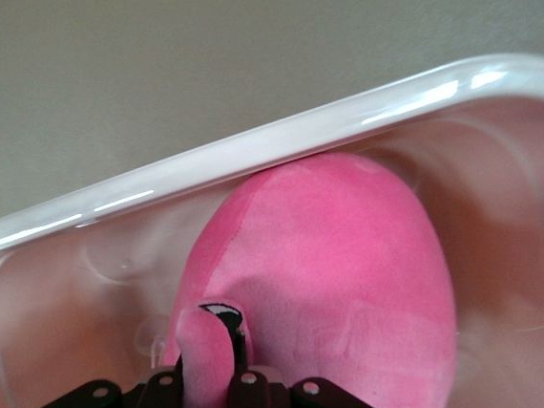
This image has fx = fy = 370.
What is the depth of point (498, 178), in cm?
23.5
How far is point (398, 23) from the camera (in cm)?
24.2
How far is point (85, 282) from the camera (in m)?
0.29
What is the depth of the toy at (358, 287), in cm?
17.3
